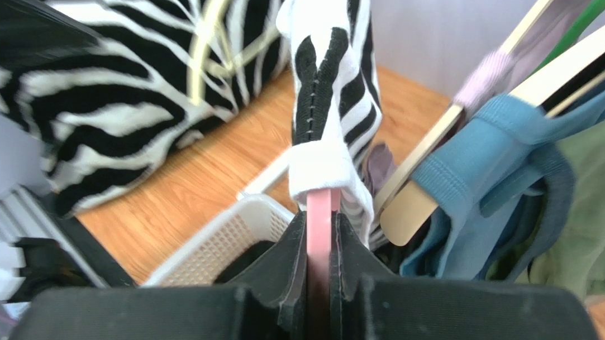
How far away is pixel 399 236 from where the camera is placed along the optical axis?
0.748 feet

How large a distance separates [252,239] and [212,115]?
286 mm

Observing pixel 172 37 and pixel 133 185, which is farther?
pixel 133 185

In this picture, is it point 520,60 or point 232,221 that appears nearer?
point 520,60

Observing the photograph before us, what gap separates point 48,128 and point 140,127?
14.7cm

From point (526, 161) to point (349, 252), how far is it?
0.197 metres

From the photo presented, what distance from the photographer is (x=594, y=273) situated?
0.398 metres

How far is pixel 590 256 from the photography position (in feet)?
0.959

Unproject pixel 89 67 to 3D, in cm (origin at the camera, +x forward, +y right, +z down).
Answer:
(61.2, -35.2, -17.0)

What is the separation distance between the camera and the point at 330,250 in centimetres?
9.9

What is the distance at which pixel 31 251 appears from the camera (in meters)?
0.518

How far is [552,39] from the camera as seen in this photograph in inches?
9.93

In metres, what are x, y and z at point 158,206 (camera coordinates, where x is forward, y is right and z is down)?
(0.712, -0.279, 0.072)

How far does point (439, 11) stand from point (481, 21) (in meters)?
0.083

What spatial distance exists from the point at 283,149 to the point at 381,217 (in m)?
0.544

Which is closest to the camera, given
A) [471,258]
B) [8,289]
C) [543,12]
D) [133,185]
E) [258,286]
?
[258,286]

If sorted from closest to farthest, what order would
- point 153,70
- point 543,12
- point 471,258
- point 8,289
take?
1. point 543,12
2. point 471,258
3. point 8,289
4. point 153,70

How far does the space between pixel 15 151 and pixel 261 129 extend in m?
0.487

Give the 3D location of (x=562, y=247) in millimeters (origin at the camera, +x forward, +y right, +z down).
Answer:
(305, 231, 69)

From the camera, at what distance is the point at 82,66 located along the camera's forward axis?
0.608 meters

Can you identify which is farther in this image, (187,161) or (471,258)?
(187,161)

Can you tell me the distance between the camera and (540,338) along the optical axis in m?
0.030

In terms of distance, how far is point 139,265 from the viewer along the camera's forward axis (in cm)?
64.6
